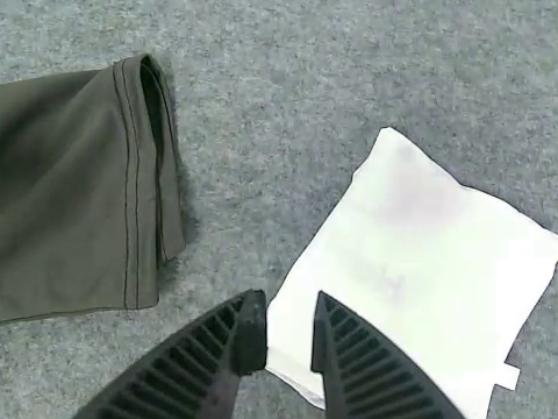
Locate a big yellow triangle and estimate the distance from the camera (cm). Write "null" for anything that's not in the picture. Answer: null
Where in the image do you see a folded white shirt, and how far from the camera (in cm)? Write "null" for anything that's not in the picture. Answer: (421, 257), 33.3 centimetres
